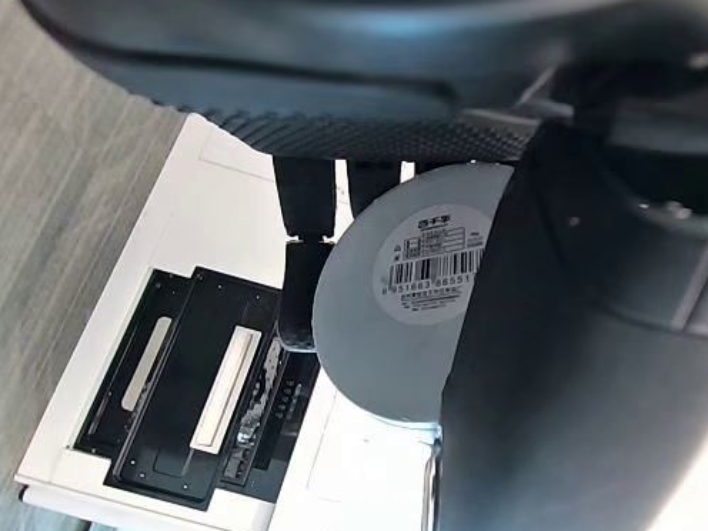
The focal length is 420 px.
Which is closest to the camera between the point at (230, 306) and the point at (491, 453)?
point at (491, 453)
The point at (163, 349) — depth in meters? Round it.
1.09
From this vantage point, how far off is the point at (191, 377) in meters? Round it.
1.07
Compute the depth of the point at (160, 433) in camera coordinates. Measure in meters. Round it.
1.04
How much distance separates the camera from the point at (440, 191) in meters? Round it.
0.11
What distance separates the point at (163, 349) from the point at (191, 377) in meters? Round it.
0.10
